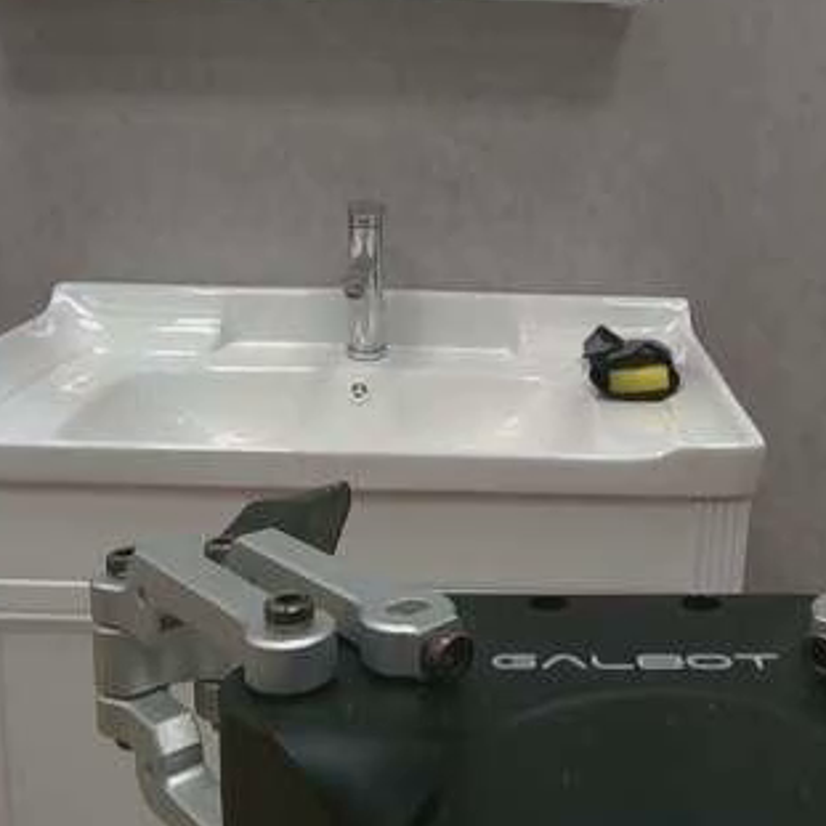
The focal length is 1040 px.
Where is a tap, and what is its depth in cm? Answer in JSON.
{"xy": [362, 285], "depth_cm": 114.8}
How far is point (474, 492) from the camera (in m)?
0.89
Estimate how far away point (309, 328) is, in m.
1.30
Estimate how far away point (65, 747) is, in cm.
93.6
